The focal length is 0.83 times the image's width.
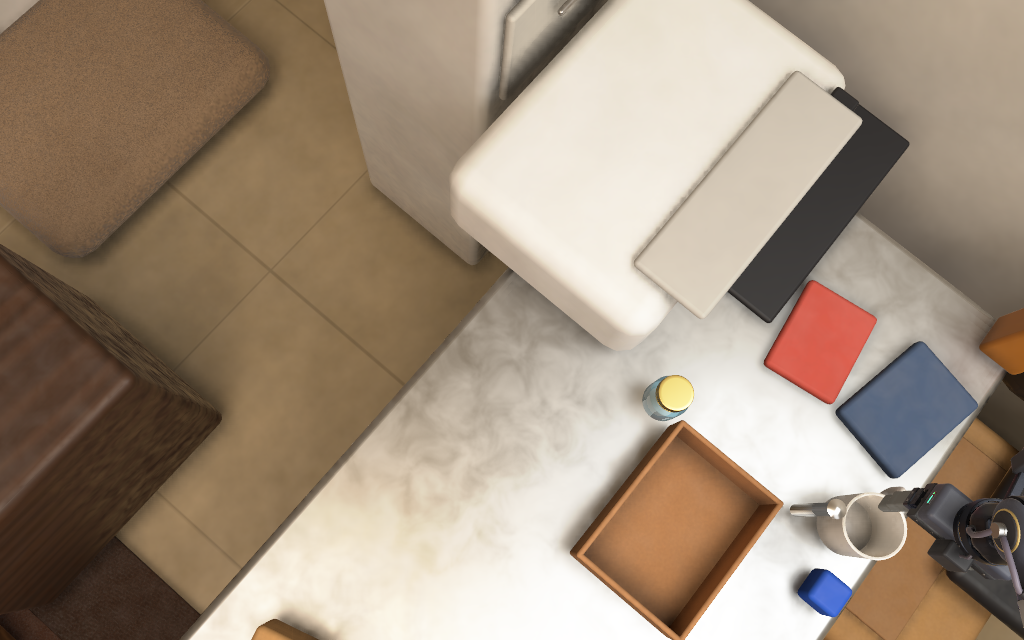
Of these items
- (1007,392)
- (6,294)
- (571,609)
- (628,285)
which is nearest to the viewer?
(628,285)

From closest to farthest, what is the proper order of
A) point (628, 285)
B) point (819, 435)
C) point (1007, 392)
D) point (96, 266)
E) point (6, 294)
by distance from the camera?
point (628, 285)
point (819, 435)
point (6, 294)
point (1007, 392)
point (96, 266)

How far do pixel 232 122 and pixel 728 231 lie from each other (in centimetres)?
148.6

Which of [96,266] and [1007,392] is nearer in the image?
[1007,392]

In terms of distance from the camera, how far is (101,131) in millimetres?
2006

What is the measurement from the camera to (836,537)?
1184 mm

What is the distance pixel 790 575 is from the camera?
1.232 metres

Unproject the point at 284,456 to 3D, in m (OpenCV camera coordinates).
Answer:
(-0.529, 0.318, 1.988)

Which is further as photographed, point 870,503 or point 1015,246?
point 1015,246

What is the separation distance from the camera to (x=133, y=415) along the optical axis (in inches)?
60.30

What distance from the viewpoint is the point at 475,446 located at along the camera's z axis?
1247 millimetres

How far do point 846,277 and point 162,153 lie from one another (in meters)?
1.548

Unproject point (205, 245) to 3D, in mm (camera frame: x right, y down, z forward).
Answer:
(-750, -182, 2092)

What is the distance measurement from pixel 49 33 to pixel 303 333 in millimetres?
945

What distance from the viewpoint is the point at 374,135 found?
5.857 ft

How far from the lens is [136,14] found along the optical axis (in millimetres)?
2080

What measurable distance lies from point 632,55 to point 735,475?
611 mm

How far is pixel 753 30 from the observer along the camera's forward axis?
4.027 ft

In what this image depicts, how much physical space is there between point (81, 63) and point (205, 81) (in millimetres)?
296

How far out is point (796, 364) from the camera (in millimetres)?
1284

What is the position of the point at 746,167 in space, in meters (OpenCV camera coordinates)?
(0.319, -0.207, 1.161)

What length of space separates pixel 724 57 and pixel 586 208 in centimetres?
30.8
